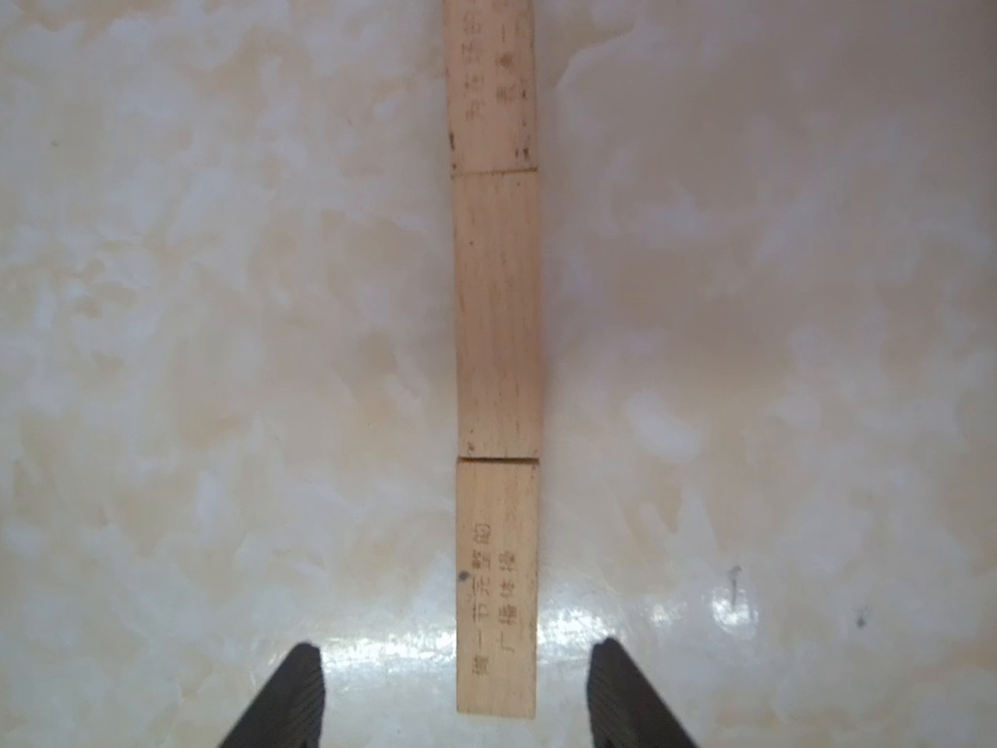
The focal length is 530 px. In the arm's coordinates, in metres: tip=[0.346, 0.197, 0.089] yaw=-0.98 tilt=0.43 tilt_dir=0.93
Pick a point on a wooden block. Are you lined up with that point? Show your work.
Wooden block: at (496, 484)
Spot straight below the gripper: (480, 543)
Error right in the picture ≈ 0.004 m
Error up in the picture ≈ 0.017 m
Picture right, in the arm's axes = (cos(yaw), sin(yaw)) = (cos(-0.98), sin(-0.98)) = (0.557, -0.830)
Picture up, in the arm's axes = (-sin(yaw), cos(yaw)) = (0.830, 0.557)
Move = error right × picture right + error up × picture up = 0.004 × (0.557, -0.830) + 0.017 × (0.830, 0.557) = (0.016, 0.006) m
Target = tip + move = (0.346, 0.197) + (0.016, 0.006) = (0.362, 0.203) m
Distance to move = √(0.016² + 0.006²) = 0.017 m
Lined up (within 0.02 m)? 0.017 < 0.02, so yes
